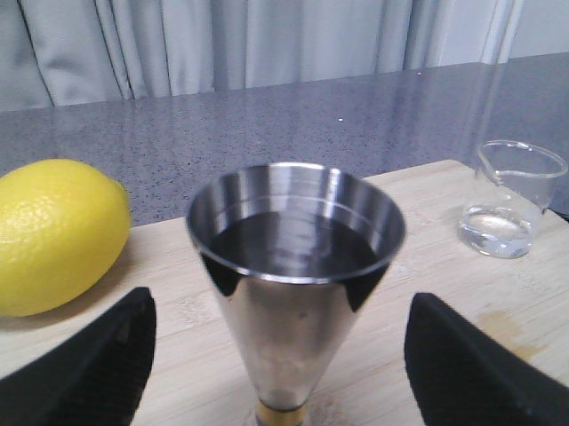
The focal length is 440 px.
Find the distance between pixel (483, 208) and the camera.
Roughly 27.8 cm from the viewpoint.
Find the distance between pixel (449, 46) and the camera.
Roughly 81.4 cm from the viewpoint.
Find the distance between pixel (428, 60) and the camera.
Roughly 82.2 cm from the viewpoint.
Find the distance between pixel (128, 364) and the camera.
Roughly 9.6 cm from the viewpoint.
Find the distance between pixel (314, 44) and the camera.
Roughly 68.5 cm from the viewpoint.
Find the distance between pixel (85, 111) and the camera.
Roughly 51.9 cm from the viewpoint.
